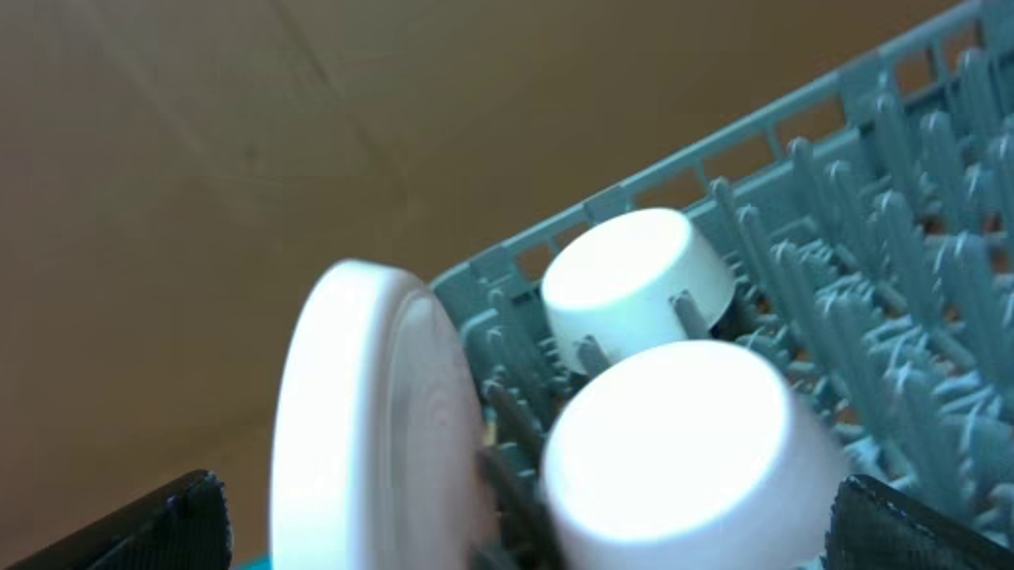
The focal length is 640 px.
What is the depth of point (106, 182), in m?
0.59
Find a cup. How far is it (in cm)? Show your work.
Position in the image: (695, 469)
Edges: (545, 490), (845, 467)
Size in pixels = √((845 − 545)² + (490 − 467)²) = 301 px
Actual size ≈ 10.6 cm
Distance from the camera = focal length × actual size / size in pixels = 640 × 10.6 / 301 = 22.5 cm
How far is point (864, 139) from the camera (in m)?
0.42
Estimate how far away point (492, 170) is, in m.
0.58
